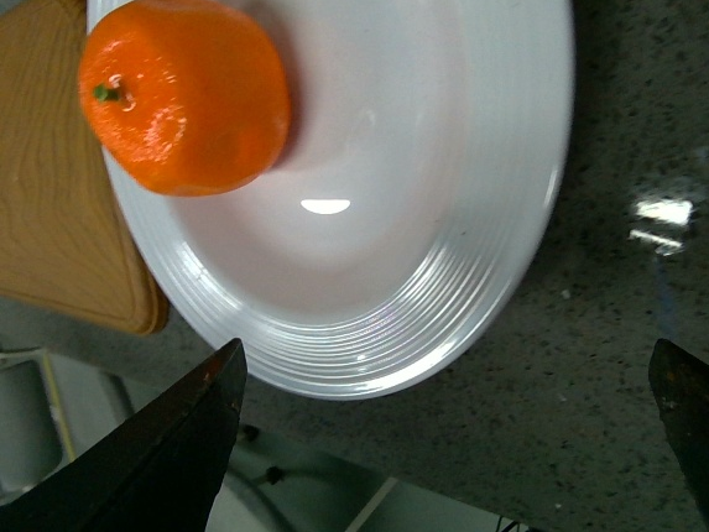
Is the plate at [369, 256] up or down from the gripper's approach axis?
For pointing at the plate at [369, 256], the required vertical shift in gripper coordinates is down.
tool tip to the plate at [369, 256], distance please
Looks like 3.5 inches.
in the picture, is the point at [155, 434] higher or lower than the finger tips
The point at [155, 434] is lower in the picture.
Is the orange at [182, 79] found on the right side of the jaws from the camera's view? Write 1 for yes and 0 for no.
0
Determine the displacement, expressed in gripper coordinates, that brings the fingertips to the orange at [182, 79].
The fingertips will meet the orange at [182, 79] after a gripper-frame move of 3.0 inches to the left, 1.4 inches up and 3.3 inches forward.
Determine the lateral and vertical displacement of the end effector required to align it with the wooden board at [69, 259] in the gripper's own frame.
You'd move 9.2 inches to the left and 4.3 inches down.
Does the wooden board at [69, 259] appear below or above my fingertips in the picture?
The wooden board at [69, 259] appears above the fingertips in the picture.
